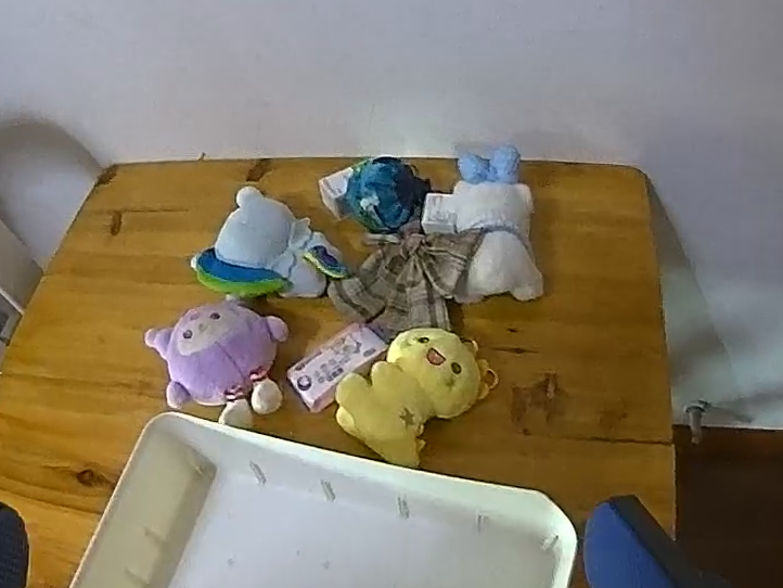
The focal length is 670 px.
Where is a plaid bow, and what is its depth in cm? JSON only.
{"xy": [407, 284], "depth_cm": 59.9}
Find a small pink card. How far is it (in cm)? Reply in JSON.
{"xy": [332, 368], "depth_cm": 56.2}
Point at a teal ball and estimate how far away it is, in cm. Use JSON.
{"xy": [380, 192], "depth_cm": 65.3}
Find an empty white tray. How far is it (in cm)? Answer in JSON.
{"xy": [125, 562], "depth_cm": 46.1}
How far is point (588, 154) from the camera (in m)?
0.624
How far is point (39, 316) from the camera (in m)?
0.692
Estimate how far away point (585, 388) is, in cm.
50.9
